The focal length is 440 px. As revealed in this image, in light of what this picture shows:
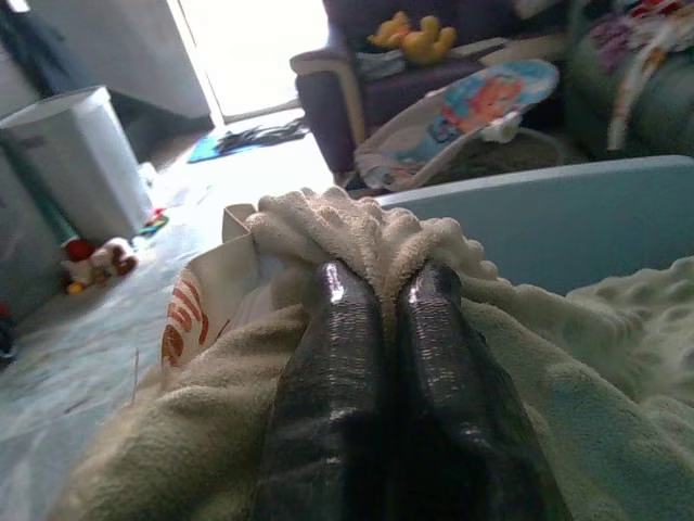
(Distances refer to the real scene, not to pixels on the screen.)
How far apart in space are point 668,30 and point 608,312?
1.27 metres

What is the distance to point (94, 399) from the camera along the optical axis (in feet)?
3.74

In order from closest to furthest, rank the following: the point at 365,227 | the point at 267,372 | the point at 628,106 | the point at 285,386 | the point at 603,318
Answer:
the point at 285,386 → the point at 267,372 → the point at 365,227 → the point at 603,318 → the point at 628,106

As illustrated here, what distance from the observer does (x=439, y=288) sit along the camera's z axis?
0.266 feet

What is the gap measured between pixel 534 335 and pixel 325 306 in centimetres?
5.6

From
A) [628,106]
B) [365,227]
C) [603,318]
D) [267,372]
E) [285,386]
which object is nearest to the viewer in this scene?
[285,386]

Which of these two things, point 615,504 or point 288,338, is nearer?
point 615,504

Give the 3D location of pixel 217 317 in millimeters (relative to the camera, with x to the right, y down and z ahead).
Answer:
(-39, 17, 130)

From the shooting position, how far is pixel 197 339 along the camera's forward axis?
0.395ft

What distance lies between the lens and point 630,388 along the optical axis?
0.396ft

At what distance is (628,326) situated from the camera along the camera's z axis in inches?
5.60

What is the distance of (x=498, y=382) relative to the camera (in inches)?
2.41

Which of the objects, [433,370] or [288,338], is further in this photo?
[288,338]

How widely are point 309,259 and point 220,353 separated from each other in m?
0.03

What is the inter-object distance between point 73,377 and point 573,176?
1338 millimetres

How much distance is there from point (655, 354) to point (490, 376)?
0.10 metres

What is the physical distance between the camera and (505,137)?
1.24m

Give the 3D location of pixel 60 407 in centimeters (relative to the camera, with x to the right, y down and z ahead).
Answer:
(-75.7, 38.0, 114.6)

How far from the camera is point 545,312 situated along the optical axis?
0.13m

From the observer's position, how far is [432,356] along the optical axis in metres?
0.06

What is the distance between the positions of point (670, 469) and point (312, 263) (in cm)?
8.1

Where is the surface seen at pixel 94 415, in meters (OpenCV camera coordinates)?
(-0.641, 0.384, 1.100)

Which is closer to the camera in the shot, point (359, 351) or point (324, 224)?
point (359, 351)
